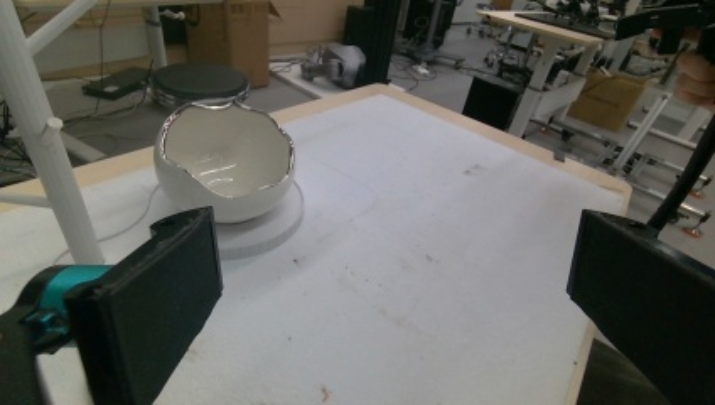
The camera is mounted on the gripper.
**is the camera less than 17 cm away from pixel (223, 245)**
No.

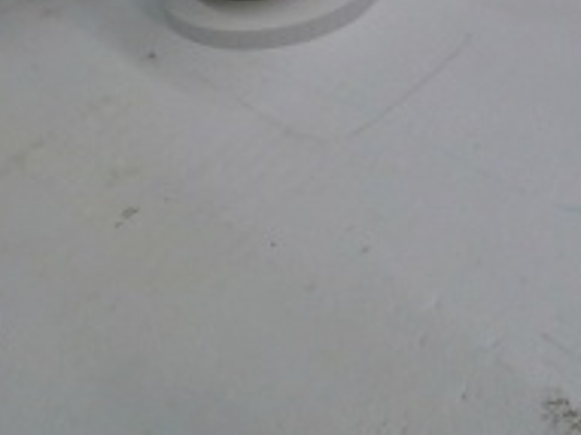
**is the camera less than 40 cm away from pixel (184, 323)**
Yes.

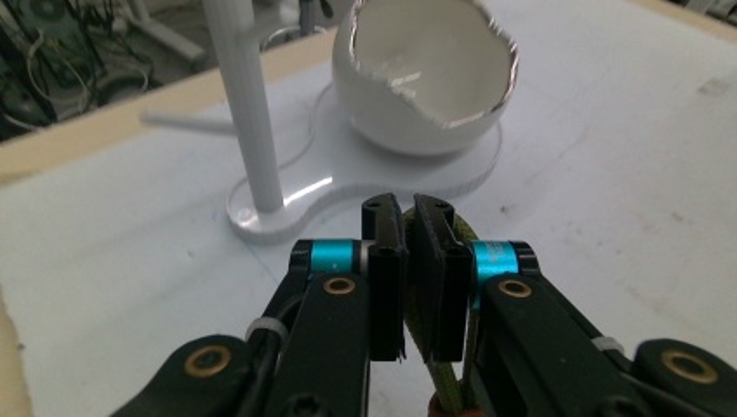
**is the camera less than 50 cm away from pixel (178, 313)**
Yes.

